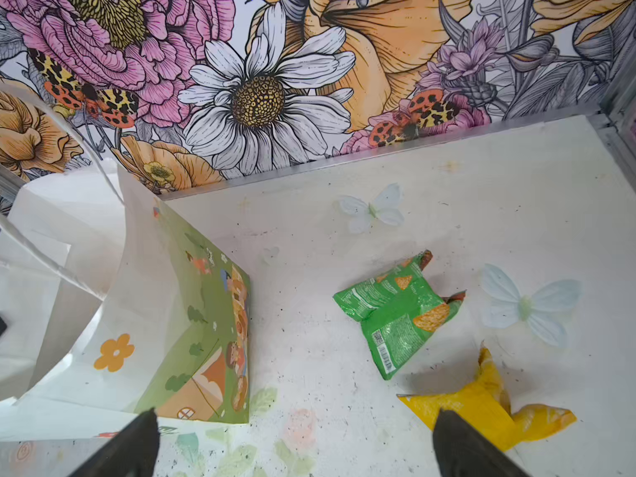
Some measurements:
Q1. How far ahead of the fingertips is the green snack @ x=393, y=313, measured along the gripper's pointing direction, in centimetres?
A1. About 22 centimetres

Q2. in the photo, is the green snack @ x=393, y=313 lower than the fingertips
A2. No

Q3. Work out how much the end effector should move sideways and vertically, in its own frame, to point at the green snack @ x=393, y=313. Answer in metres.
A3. Right 0.12 metres / down 0.11 metres

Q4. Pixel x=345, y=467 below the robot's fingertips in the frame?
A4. Yes

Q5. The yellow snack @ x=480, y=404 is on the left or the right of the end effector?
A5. Right

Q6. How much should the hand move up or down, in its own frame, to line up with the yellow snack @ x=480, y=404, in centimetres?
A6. Down 13 centimetres

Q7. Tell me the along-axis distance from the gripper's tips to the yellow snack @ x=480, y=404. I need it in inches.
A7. About 4 inches

